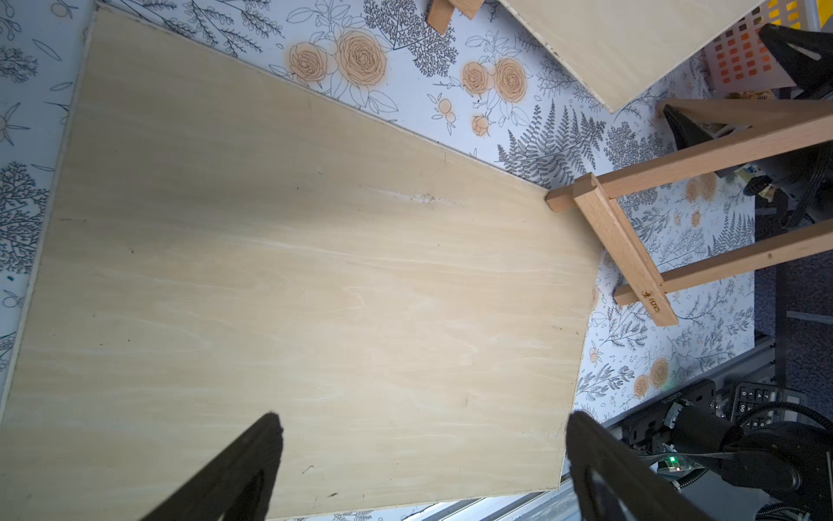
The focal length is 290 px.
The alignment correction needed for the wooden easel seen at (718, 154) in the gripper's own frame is 237 mm right and 52 mm up.
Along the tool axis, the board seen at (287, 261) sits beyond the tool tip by 130 mm.
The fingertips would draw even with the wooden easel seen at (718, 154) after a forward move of 180 mm.
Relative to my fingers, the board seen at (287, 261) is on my left.
